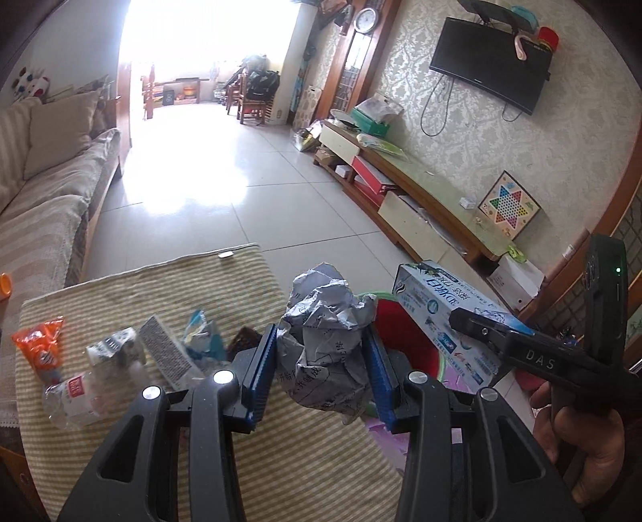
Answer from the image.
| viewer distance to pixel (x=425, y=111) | 4.5 feet |
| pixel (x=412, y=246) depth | 4.2 feet |
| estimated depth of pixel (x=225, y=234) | 3.7 feet |
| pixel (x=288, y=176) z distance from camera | 5.6 feet |
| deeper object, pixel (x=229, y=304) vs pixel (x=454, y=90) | Pixel (x=454, y=90) |
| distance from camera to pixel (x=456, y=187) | 4.5 feet |
